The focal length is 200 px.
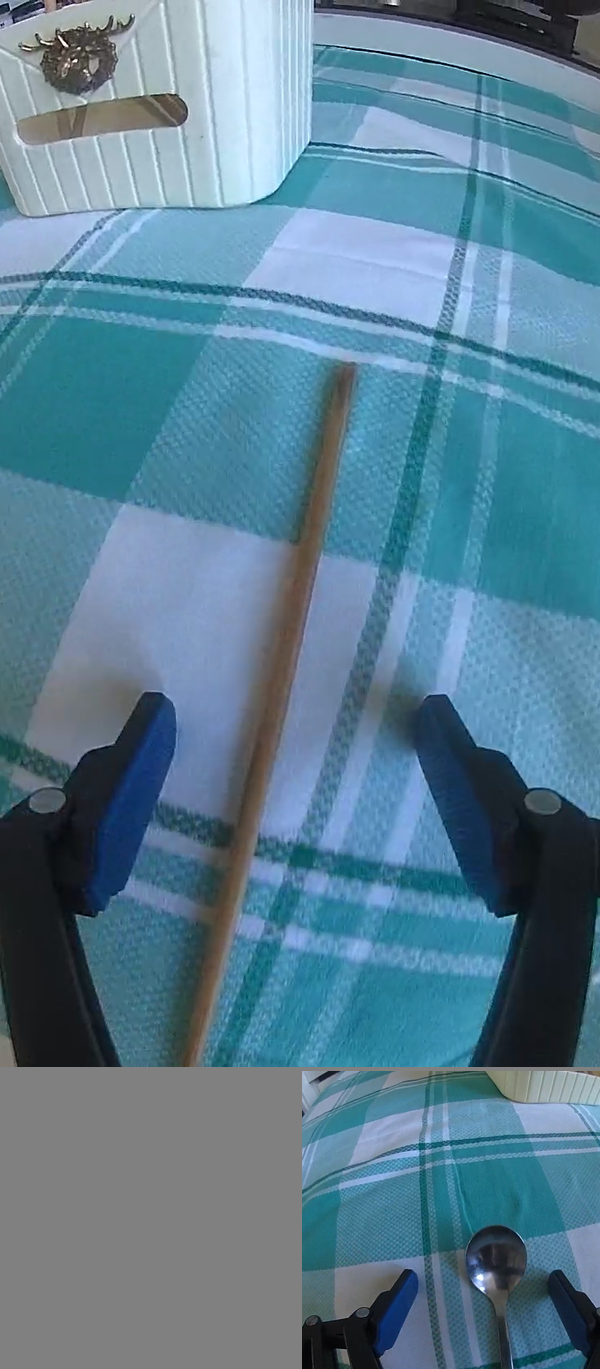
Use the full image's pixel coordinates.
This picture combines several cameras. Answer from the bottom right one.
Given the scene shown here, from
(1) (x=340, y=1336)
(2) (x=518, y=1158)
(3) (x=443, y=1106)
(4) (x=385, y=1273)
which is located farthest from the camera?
(3) (x=443, y=1106)

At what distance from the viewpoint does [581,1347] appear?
54 millimetres

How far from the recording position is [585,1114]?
0.557ft

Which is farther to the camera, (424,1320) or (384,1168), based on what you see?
(384,1168)

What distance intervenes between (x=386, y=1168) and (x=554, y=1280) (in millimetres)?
157

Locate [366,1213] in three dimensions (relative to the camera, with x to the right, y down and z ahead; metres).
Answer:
(-0.068, -0.005, 0.148)

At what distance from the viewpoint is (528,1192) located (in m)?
0.137

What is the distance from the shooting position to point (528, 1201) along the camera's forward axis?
13.4cm

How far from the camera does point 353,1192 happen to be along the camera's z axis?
15.9 centimetres

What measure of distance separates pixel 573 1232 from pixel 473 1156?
100 mm

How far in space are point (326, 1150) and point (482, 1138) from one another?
0.617ft

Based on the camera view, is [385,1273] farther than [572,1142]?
No

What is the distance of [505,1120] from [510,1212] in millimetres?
104

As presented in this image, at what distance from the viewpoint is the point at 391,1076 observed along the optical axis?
0.270 meters

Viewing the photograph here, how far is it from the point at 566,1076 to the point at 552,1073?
0.79 inches

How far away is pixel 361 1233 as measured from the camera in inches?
5.57

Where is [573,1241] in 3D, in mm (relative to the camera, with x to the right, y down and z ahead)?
(83, 15, 116)

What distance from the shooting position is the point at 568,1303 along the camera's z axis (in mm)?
75

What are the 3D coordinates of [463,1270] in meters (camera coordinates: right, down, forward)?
(0.007, 0.032, 0.120)

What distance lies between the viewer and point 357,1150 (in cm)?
18.4

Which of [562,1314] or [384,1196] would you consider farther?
[384,1196]

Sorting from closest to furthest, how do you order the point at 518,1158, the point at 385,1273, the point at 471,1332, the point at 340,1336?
the point at 340,1336
the point at 471,1332
the point at 385,1273
the point at 518,1158
